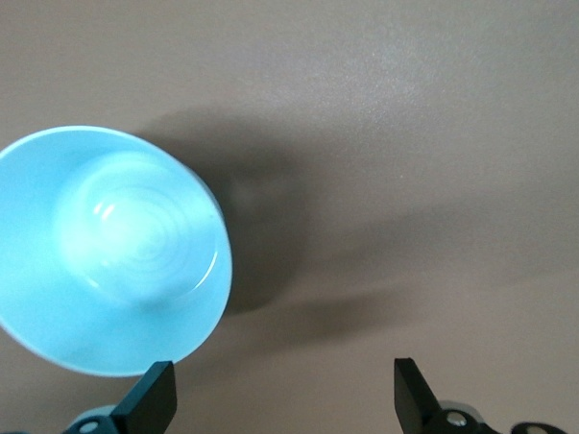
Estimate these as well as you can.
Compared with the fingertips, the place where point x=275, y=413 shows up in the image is lower.
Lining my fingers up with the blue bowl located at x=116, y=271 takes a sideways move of 104 millimeters left.
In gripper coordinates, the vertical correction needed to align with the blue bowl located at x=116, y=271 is 29 millimeters up.
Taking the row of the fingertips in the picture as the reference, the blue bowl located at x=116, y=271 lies above it.
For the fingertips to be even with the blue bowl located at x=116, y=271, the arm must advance 63 millimeters.
